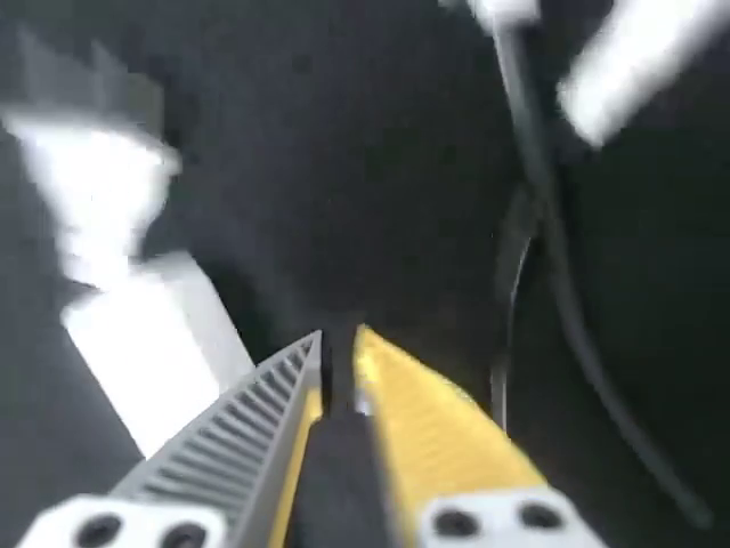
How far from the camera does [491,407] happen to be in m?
0.133

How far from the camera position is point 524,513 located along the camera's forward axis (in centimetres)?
7.1

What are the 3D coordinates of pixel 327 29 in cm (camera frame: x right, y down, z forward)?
(-0.6, -5.3, 11.7)

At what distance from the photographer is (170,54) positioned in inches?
4.76

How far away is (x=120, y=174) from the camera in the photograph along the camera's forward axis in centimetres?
11.7

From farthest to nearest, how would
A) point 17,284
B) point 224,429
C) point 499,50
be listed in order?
point 17,284, point 499,50, point 224,429

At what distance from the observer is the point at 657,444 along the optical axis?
0.131 metres

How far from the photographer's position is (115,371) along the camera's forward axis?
11.6 cm

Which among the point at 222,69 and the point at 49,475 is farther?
the point at 49,475

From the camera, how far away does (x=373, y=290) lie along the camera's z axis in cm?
12.9

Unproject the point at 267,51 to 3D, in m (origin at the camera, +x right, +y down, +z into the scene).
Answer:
(-0.020, -0.049, 0.119)

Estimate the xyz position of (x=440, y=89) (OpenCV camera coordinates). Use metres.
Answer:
(0.020, -0.040, 0.117)

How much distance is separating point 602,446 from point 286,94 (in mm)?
117

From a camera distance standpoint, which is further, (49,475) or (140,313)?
(49,475)

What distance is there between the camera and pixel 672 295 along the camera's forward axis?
0.123 meters

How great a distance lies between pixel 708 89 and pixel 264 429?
0.117m

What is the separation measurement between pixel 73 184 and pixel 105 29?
3.8cm

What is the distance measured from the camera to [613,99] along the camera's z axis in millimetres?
114

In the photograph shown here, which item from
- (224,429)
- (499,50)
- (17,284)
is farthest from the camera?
(17,284)

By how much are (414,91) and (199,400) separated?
0.084 m

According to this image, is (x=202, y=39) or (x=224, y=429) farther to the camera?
(x=202, y=39)

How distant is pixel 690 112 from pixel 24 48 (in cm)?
15.4

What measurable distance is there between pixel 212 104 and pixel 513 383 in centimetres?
10.0
